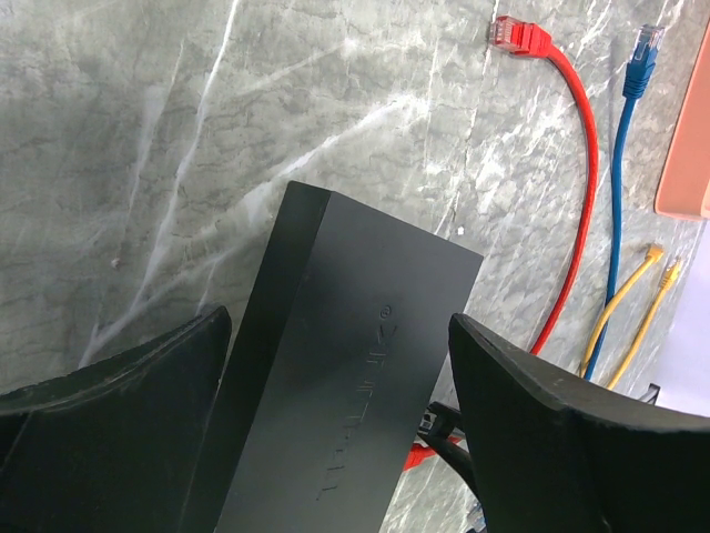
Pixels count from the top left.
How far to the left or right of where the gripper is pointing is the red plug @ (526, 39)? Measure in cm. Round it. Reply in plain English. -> To be in line with the red plug @ (526, 39), the fingertips should slide 9cm to the right.
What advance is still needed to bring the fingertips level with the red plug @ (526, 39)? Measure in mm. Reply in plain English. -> The forward distance from the fingertips along the gripper's pointing direction to the red plug @ (526, 39) is 133mm.
